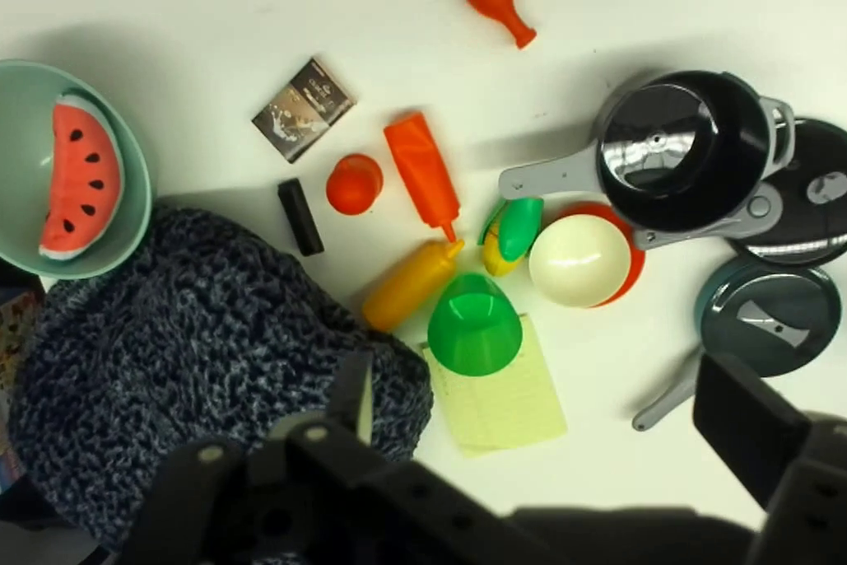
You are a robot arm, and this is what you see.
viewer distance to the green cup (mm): 536
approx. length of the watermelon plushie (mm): 113
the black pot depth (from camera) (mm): 483
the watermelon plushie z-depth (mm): 485
